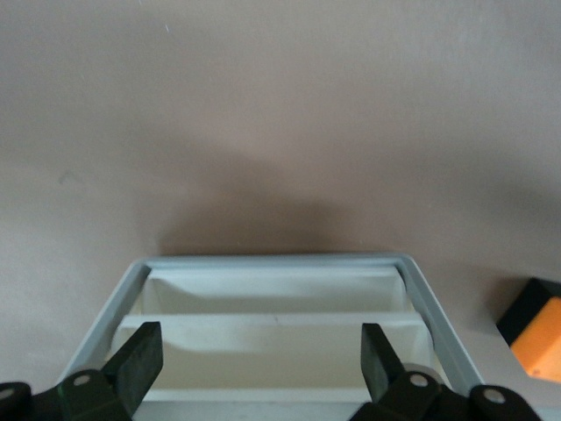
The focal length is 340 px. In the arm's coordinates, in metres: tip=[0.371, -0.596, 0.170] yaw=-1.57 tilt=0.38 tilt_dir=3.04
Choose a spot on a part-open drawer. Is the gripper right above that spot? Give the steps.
Part-open drawer: pixel (271, 260)
Going straight down, the gripper lands at: (279, 194)
Error right in the image: about -0.009 m
Error up in the image: about -0.068 m
Image right, in the arm's axes = (cos(yaw), sin(yaw)) = (cos(-1.57), sin(-1.57)) = (0.001, -1.000)
Image up, in the arm's axes = (-sin(yaw), cos(yaw)) = (1.000, 0.001)
Move = error right * image right + error up * image up = -0.009 * (0.001, -1.000) + (-0.068) * (1.000, 0.001) = (-0.068, 0.009) m
New position = tip + move = (0.371, -0.596) + (-0.068, 0.009) = (0.303, -0.587) m
Distance to move = sqrt((-0.068)^2 + 0.009^2) = 0.069 m
Lined up (within 0.02 m)? 0.069 >= 0.02, so no
